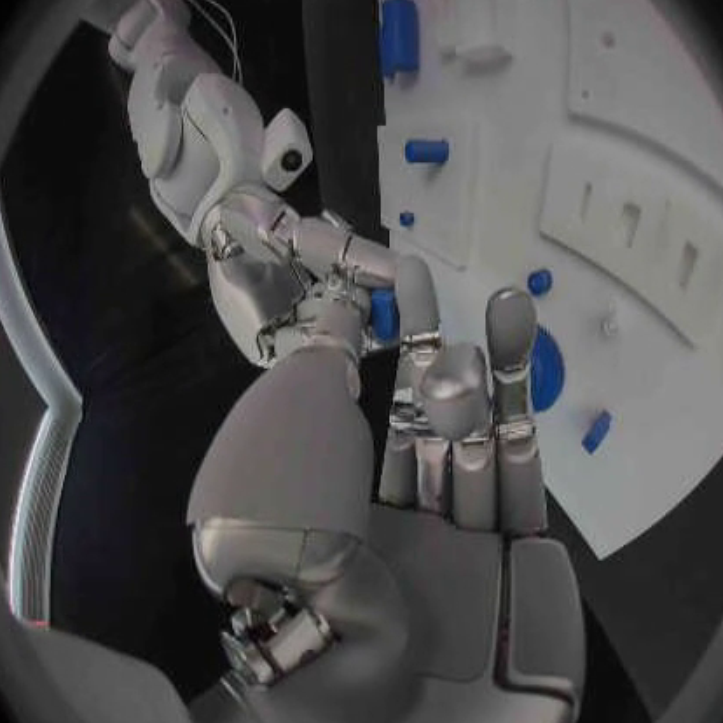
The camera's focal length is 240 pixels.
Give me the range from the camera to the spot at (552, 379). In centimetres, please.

13.5 cm.

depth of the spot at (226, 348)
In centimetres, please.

117.9 cm.

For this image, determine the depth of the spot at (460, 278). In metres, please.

0.213 m.

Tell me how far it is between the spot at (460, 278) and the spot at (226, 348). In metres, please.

1.267 m.

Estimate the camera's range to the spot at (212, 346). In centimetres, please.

121.4 cm.

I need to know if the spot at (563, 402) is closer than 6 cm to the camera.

No.

